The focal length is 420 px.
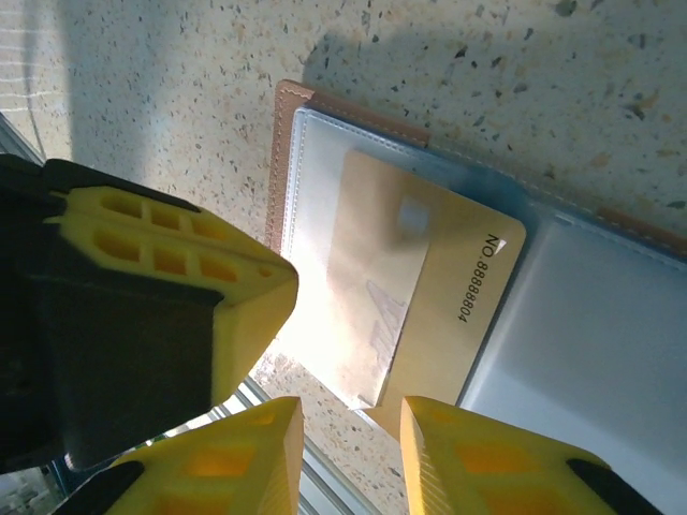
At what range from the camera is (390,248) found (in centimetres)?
12.1

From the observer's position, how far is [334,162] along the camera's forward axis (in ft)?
0.423

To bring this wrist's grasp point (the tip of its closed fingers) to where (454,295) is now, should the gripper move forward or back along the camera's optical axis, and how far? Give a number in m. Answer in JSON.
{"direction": "forward", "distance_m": 0.017}

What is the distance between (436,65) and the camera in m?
0.103

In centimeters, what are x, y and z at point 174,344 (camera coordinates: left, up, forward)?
(3.7, -1.8, 9.1)

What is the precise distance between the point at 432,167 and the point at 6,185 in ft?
0.314

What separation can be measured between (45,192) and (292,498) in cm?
8.4

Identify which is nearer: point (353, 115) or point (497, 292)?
point (497, 292)

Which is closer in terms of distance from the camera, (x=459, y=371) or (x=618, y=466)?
(x=618, y=466)

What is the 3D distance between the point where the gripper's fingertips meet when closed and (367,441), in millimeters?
86

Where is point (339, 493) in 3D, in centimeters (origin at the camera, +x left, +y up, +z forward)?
(0.3, -11.0, 19.8)

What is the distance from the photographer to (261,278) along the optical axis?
111mm

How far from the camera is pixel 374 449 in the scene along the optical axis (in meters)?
0.168

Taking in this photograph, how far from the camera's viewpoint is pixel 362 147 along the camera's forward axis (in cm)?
12.0

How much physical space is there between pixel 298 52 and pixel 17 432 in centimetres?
12.7

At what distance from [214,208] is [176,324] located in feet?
0.389

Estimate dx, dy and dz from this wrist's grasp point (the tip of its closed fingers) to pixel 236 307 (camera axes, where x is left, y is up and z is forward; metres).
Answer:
(0.026, 0.024, 0.002)

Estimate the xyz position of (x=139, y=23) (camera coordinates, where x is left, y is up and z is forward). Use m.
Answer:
(0.096, 0.111, 0.194)

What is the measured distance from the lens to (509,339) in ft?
0.329

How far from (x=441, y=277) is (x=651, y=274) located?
0.153 feet

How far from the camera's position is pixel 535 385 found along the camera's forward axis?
0.323 feet

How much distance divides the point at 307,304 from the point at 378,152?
6.5cm

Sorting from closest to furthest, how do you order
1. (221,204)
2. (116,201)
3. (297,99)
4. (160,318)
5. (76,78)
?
(160,318), (116,201), (297,99), (221,204), (76,78)

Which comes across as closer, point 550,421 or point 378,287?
point 550,421

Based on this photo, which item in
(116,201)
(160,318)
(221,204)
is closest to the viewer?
(160,318)

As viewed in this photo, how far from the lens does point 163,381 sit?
0.095m

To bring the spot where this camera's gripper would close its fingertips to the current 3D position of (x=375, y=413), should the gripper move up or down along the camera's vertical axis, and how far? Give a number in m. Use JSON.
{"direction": "down", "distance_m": 0.019}
